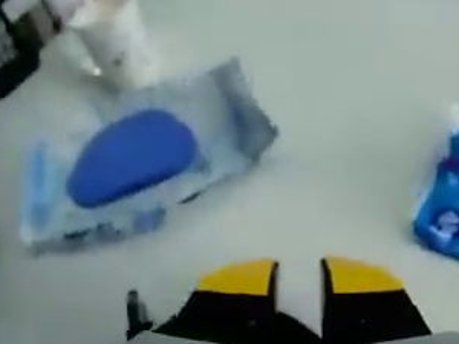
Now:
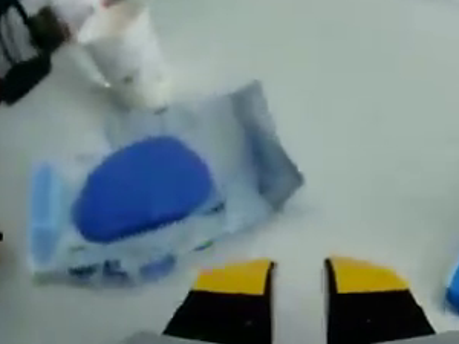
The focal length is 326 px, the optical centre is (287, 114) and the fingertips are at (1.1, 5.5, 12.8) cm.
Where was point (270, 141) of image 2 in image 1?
[248, 105]
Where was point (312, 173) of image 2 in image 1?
[285, 128]
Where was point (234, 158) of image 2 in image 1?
[217, 123]
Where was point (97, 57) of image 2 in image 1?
[88, 41]
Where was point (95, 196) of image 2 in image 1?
[88, 167]
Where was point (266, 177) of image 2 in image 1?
[245, 135]
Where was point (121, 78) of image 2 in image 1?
[111, 61]
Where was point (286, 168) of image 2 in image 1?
[262, 126]
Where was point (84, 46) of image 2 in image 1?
[77, 31]
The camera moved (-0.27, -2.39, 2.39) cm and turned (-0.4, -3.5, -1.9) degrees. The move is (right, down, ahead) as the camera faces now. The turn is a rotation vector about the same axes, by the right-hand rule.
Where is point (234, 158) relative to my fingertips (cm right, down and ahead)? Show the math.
Match in image 1: (217, 123)
Lens distortion: small
With the camera's turn undone = (217, 123) rotated by (0.4, 3.5, 1.9) degrees = (237, 119)
Parallax in y = 119 - 158 = -39 px
Pixels from centre = 119 - 114 = 5 px
Depth = (focal length * move down - pixels from centre * move ahead) / parallax = (326 * (-2.39) - 5 * 2.39) / (-39) = (-779.14 - 11.95) / (-39) = -791.09 / (-39) = 20.3 cm
Right of the camera = (x - centre x) * depth / focal length = (234 - 287) * 20.3 / 326 = -3.3 cm
Down from the camera = (y - centre y) * depth / focal length = (158 - 114) * 20.3 / 326 = 2.7 cm
From the fingertips = (right, down, depth) - fingertips = (-3.3, 2.7, 20.3) - (1.1, 5.5, 12.8) = (-4.4, -2.8, 7.5) cm
Between the fingers? no
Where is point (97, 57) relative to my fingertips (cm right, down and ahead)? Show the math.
Match in image 1: (88, 41)
Lens distortion: too large to triangulate
Depth: about 22.5 cm
Right of the camera: about -15.1 cm
Down from the camera: about -4.6 cm
From the fingertips = (right, down, depth) - fingertips = (-15.1, -4.6, 22.5) - (1.1, 5.5, 12.8) = (-16.2, -10.1, 9.7) cm
Between the fingers? no
